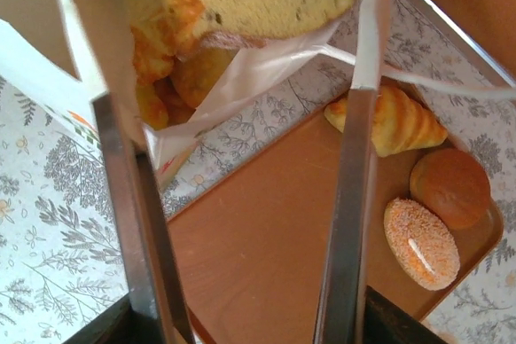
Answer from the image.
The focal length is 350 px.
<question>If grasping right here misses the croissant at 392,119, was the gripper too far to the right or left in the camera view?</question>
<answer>Left.</answer>
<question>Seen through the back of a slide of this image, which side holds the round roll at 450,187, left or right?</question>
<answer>Left.</answer>
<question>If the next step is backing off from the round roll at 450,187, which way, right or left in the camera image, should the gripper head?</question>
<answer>Left.</answer>
